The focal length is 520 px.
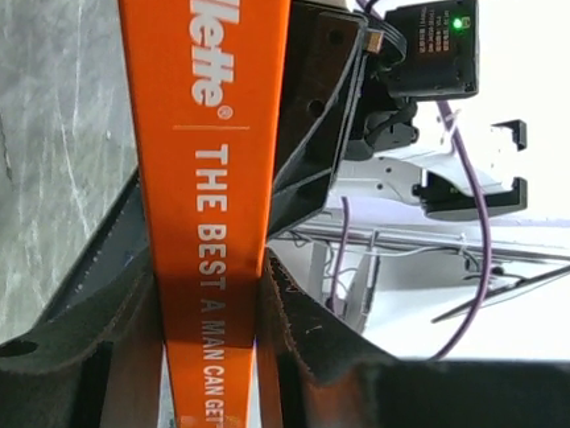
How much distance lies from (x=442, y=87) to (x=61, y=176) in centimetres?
27.6

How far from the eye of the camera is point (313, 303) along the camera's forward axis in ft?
0.33

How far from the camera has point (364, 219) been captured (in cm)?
105.9

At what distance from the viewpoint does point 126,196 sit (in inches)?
21.91

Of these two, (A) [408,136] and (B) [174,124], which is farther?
(A) [408,136]

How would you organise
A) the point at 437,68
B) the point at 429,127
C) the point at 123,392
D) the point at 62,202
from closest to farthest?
1. the point at 123,392
2. the point at 437,68
3. the point at 62,202
4. the point at 429,127

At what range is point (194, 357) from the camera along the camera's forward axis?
141 millimetres

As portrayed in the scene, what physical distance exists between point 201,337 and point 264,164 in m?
0.06

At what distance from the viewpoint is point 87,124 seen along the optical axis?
1.390 ft

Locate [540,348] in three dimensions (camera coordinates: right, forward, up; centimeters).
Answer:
(56.8, 122.0, -29.9)

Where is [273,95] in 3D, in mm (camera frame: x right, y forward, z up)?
(-2, 83, 19)

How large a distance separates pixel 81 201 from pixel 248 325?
0.34 meters

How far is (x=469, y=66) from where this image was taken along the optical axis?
29.7 cm

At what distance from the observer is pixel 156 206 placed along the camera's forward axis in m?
0.10

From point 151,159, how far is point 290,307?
37 mm

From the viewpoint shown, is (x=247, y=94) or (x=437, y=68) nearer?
(x=247, y=94)

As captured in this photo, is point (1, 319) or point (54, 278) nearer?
point (1, 319)

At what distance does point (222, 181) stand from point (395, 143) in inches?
12.55

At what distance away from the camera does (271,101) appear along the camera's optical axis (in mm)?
84

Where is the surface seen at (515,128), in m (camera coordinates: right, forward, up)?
(0.234, 0.547, 0.088)

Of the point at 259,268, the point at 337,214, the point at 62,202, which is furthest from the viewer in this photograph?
the point at 337,214

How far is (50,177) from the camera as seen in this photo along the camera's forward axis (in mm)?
364

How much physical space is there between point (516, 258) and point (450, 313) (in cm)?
19.6
